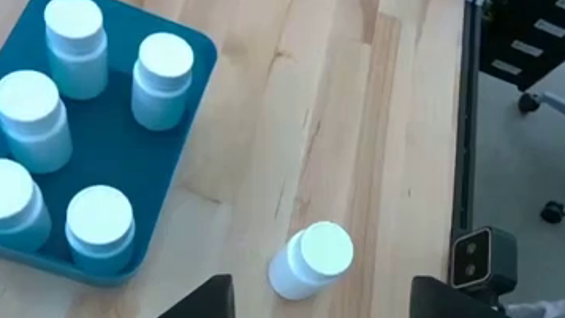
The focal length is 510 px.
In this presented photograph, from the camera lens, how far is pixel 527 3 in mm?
697

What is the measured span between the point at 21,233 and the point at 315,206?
21.7cm

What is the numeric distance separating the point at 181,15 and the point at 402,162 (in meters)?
0.232

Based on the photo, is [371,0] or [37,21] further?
[371,0]

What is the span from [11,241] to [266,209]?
0.594 ft

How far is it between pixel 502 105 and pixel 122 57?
171.3cm

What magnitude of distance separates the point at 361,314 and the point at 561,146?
1.744 m

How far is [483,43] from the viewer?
0.766 meters

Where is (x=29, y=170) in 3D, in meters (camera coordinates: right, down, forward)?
(-0.173, 0.008, 0.348)

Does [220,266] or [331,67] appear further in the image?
[331,67]

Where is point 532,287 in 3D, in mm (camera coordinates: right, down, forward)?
(761, 391, 1530)

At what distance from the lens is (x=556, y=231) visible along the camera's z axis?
165.8 cm

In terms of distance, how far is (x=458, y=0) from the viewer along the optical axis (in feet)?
1.908

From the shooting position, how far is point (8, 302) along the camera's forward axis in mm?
311

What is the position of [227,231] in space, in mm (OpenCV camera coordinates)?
(-41, 55, 379)

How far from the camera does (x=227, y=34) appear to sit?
46.1 centimetres

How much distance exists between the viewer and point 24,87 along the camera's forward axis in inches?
11.94

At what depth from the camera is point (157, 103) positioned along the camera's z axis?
36.2 cm

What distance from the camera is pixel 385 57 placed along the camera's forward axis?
0.509 m

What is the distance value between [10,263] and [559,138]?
1938 mm

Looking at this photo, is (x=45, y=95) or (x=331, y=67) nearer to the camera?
(x=45, y=95)
